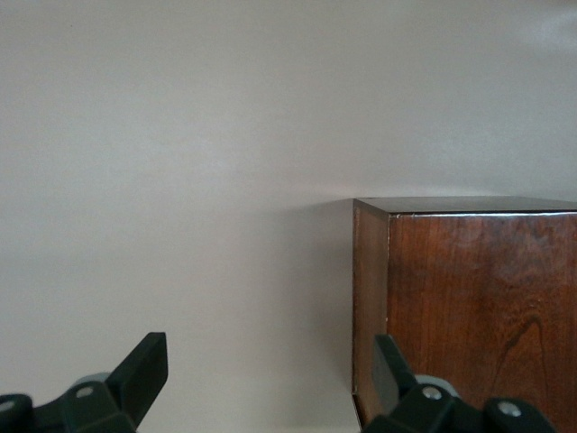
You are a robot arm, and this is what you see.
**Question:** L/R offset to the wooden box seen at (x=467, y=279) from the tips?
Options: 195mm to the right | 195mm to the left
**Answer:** 195mm to the right

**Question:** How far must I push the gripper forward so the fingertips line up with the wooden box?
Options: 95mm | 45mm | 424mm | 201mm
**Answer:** 201mm

